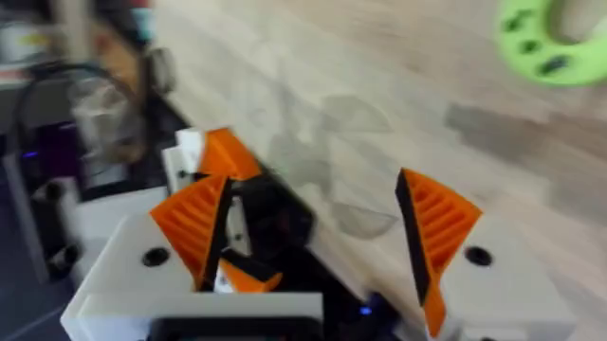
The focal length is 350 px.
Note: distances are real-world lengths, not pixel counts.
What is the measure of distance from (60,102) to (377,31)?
2768 mm

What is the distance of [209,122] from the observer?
0.699m

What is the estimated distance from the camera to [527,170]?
0.901ft

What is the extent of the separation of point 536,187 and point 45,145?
5.943 ft

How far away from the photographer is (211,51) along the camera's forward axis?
24.16 inches

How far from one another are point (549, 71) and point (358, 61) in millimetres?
186

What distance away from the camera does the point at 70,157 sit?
5.205 feet

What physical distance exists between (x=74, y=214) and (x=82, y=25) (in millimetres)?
1782

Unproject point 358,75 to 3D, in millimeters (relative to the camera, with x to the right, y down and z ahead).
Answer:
(56, -99, 379)

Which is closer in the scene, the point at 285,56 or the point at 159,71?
the point at 285,56

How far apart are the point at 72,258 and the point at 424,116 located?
36.1cm

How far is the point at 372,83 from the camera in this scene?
36.8cm

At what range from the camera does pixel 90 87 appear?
133.7 cm

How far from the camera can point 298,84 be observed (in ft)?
1.514

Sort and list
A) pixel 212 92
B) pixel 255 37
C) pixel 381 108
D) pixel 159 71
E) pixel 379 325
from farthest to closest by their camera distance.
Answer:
pixel 159 71 → pixel 212 92 → pixel 255 37 → pixel 379 325 → pixel 381 108

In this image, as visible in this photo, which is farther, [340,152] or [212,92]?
[212,92]

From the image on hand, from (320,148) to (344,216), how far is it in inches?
3.80

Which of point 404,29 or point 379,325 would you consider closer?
point 404,29

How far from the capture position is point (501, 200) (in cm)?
29.8

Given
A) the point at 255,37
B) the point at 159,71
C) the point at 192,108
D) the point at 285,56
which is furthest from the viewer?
the point at 159,71

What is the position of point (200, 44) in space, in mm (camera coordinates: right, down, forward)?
(-197, -222, 637)

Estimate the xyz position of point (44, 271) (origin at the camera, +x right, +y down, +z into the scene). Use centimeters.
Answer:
(-24.1, 9.7, 31.7)

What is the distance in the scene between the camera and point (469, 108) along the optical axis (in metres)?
0.296
